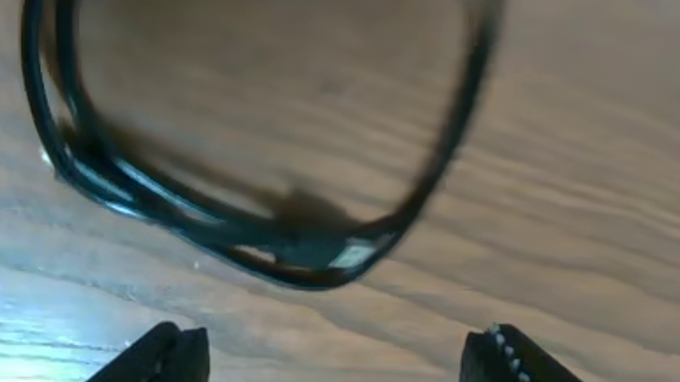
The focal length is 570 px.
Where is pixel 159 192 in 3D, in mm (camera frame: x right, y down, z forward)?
(-55, 0, 175)

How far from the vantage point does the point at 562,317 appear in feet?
0.844

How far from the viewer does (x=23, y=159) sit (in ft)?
0.518

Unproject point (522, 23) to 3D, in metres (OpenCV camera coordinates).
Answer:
(0.071, -0.065, 0.219)

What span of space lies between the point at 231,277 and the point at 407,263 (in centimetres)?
6.7

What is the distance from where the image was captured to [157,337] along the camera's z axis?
0.287 feet

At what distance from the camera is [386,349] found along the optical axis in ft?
0.726

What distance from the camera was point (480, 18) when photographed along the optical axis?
0.210 meters

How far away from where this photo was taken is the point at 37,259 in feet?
0.540

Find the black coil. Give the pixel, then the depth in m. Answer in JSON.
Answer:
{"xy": [279, 240], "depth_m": 0.194}

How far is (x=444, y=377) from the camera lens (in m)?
0.235

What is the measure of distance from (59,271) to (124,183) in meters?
0.031

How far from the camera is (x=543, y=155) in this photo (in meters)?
0.236

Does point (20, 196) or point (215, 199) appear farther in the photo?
point (215, 199)

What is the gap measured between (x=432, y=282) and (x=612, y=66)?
0.399 feet

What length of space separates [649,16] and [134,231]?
22.8 cm

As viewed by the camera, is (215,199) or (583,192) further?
(583,192)

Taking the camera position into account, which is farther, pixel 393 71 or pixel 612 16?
pixel 612 16
